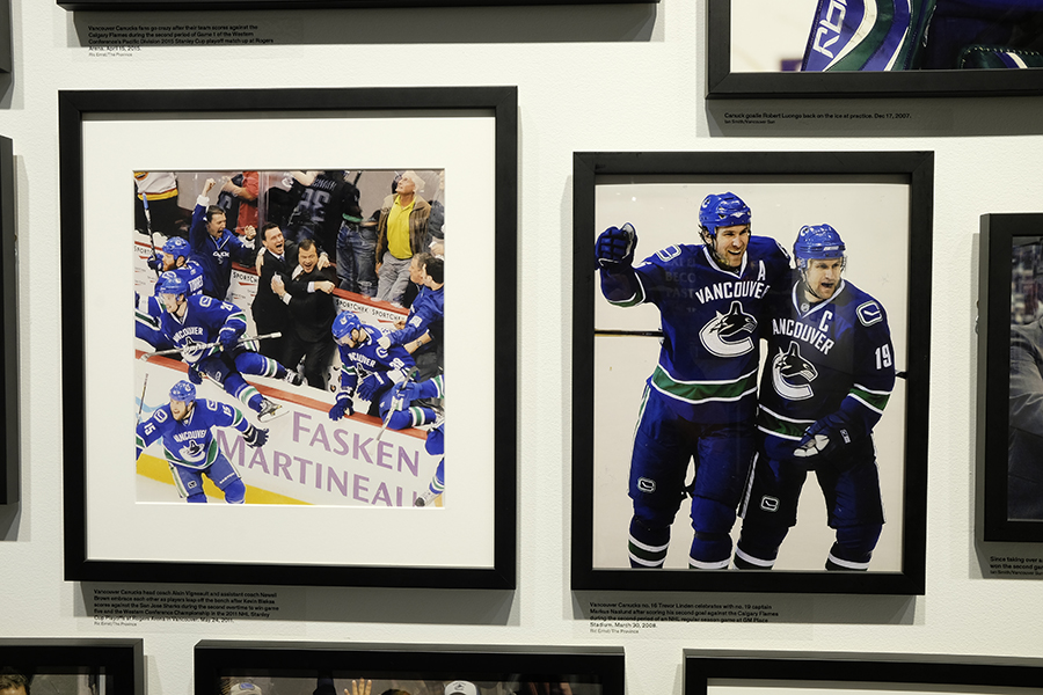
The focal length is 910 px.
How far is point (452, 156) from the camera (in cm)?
112.4
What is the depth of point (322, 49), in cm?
115.0
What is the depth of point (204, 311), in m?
1.142
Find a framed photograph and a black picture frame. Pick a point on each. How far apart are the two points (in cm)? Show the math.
Framed photograph: pixel (289, 337), depth: about 113.7 cm
Black picture frame: pixel (500, 327), depth: about 112.6 cm
Gap in the image plane: about 26.5 cm
Depth gap = 113.7 - 112.6 = 1.1 cm
Straight-line distance = sqrt(gap in the image plane^2 + depth gap^2) = sqrt(26.5^2 + 1.1^2) = 26.5 cm
